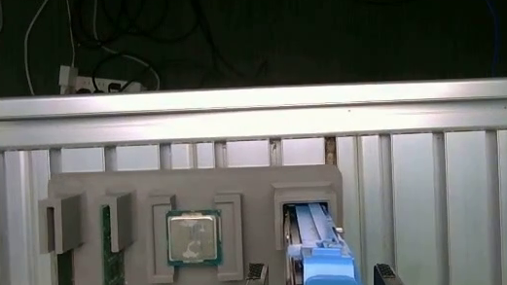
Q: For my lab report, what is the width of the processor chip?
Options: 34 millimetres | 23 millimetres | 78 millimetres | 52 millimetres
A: 34 millimetres
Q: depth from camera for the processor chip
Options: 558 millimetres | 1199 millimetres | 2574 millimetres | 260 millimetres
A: 260 millimetres
